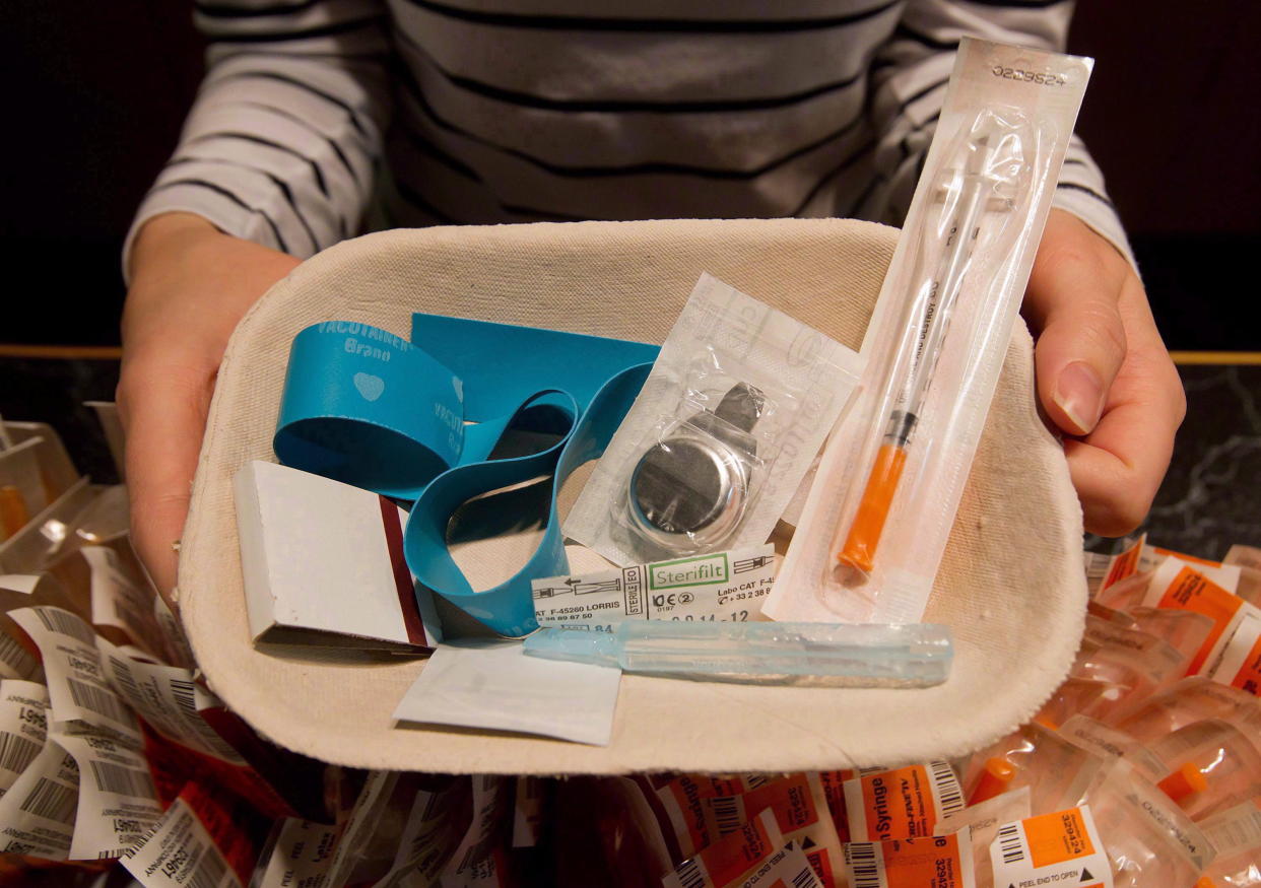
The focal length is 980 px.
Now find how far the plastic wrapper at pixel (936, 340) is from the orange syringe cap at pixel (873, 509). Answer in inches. About 2 inches
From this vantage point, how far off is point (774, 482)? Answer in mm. About 296 millimeters
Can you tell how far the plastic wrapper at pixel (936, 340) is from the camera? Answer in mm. About 285 millimeters
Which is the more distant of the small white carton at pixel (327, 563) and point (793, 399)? Point (793, 399)
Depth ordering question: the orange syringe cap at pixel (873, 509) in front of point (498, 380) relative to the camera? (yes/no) Yes
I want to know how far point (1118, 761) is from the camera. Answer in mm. About 273 millimeters
